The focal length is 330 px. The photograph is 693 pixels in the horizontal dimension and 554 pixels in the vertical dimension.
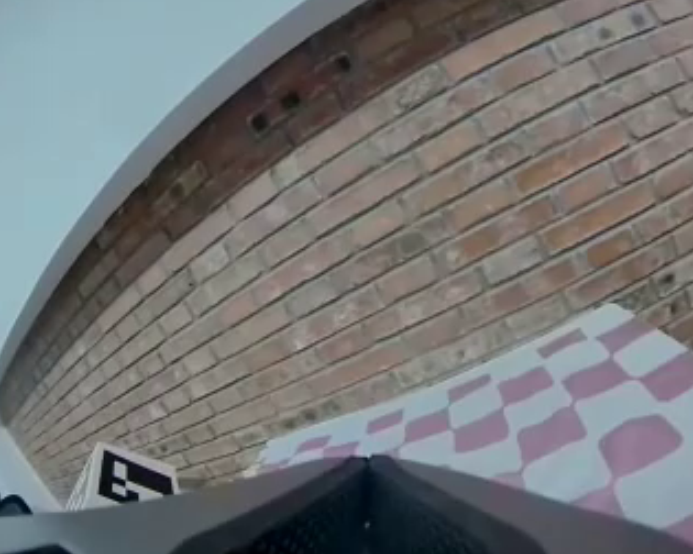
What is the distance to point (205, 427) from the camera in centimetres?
83.6

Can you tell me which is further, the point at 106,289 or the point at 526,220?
the point at 106,289

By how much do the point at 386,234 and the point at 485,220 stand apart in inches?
7.02

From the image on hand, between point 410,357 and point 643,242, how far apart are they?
1.632 feet

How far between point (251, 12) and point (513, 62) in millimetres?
437

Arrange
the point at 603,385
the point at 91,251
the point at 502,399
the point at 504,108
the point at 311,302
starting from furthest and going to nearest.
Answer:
the point at 91,251 > the point at 311,302 > the point at 504,108 > the point at 502,399 > the point at 603,385

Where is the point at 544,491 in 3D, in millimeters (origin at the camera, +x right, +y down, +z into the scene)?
(202, 223, 271)

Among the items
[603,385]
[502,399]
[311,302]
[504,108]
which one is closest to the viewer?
[603,385]

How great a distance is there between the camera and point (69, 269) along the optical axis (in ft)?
2.831

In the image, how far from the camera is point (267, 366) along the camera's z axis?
732 millimetres

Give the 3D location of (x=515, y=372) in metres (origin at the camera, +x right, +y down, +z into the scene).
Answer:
(0.279, 0.158, 0.496)

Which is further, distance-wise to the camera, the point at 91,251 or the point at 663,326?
the point at 91,251

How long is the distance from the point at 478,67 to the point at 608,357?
1.688 ft

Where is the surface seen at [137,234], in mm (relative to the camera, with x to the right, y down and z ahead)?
(-514, -109, 758)

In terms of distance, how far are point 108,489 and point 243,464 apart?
2.612 ft

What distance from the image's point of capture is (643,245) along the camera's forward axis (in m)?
0.475

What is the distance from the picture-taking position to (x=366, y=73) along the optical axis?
1.804 feet

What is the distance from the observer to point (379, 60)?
1.768 feet

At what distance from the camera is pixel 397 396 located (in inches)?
26.00

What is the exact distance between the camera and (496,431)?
400mm

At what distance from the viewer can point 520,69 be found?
47.8 centimetres

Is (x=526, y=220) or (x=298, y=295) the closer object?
(x=526, y=220)

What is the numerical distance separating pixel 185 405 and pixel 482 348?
0.775 m
